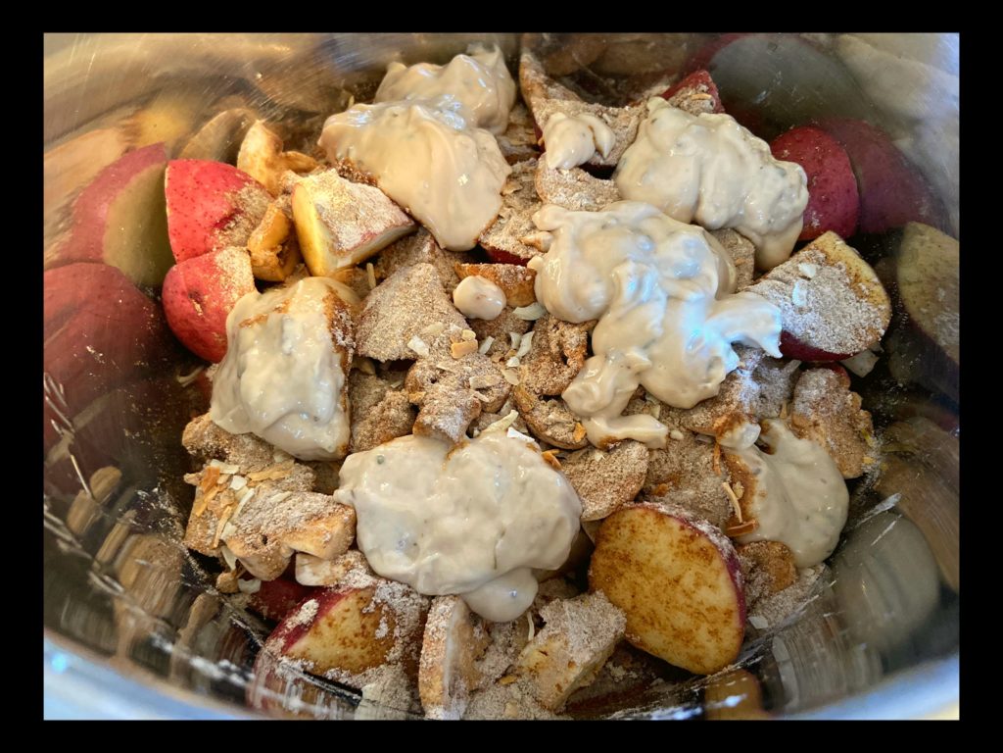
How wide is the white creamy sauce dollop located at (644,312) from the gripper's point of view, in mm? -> Approx. 53 mm.
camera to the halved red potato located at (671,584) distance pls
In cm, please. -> Approx. 24.4 cm.
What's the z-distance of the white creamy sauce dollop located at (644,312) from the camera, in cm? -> Approx. 24.9 cm.
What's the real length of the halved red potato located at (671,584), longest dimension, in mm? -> Approx. 45 mm.
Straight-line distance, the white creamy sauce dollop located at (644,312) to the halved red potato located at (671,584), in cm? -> Approx. 6.6 cm.
